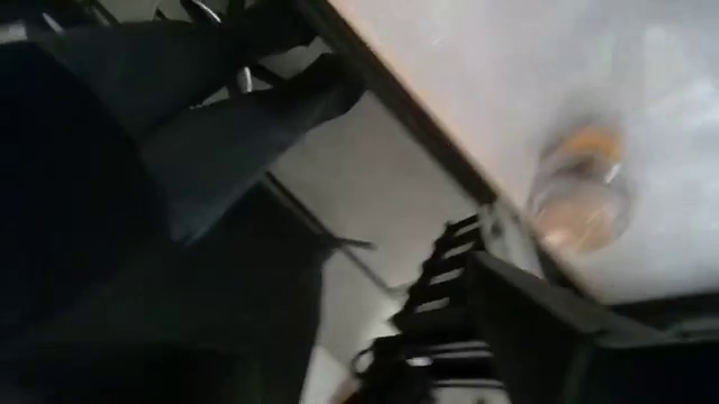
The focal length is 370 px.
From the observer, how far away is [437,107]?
223 millimetres

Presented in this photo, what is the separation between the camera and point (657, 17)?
14.7 centimetres

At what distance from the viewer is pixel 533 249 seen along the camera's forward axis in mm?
255

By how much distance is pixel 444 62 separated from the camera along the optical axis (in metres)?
0.20

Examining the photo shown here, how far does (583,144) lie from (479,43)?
7.7 cm

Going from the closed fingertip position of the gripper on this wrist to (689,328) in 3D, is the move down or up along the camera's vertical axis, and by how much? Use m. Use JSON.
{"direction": "down", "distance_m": 0.058}

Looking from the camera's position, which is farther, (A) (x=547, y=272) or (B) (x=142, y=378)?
(A) (x=547, y=272)

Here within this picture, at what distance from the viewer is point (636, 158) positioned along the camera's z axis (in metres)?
0.18

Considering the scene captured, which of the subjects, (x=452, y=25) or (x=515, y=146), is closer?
(x=452, y=25)

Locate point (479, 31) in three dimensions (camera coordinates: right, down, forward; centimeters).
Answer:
(5.7, -8.7, 18.4)

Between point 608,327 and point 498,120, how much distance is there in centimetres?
16.6

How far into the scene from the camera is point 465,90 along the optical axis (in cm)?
20.7

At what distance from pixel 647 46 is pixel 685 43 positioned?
0.48 inches

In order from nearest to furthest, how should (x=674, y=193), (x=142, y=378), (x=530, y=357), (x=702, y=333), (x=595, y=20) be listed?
1. (x=142, y=378)
2. (x=530, y=357)
3. (x=595, y=20)
4. (x=674, y=193)
5. (x=702, y=333)

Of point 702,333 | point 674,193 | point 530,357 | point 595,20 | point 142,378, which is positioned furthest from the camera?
point 702,333

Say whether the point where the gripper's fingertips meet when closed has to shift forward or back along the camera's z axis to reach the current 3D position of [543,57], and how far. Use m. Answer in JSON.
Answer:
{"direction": "forward", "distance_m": 0.068}

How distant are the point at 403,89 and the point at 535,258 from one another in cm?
15.0

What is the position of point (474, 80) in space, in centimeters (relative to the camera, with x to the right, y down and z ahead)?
(5.9, -6.8, 20.1)

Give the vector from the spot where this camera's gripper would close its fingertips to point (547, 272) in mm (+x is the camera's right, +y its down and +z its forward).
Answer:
(119, 31, 151)

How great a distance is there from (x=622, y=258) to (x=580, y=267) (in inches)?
1.04

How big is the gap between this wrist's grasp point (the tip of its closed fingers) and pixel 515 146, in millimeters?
139

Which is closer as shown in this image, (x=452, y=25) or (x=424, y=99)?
(x=452, y=25)

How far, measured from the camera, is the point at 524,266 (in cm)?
26.6

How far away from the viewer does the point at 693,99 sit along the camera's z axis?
0.16m

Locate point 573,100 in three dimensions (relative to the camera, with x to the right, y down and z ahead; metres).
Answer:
(0.104, -0.052, 0.182)

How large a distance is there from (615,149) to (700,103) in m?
0.04

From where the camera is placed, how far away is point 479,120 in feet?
0.70
